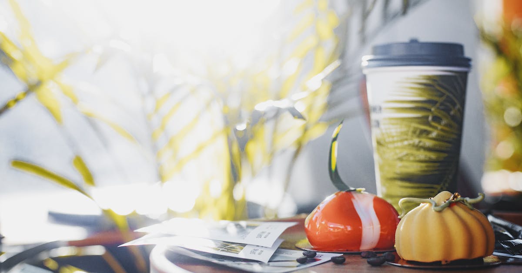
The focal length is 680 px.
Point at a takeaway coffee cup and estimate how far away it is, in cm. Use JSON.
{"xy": [416, 116], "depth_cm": 57.7}
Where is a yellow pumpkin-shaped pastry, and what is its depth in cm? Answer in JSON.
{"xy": [444, 230], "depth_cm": 45.9}
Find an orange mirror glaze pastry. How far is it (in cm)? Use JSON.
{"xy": [352, 223], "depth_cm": 51.4}
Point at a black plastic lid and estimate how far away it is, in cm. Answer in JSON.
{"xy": [416, 55], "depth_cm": 56.9}
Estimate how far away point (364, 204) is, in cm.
52.6
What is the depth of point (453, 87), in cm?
58.3
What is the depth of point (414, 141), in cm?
58.3
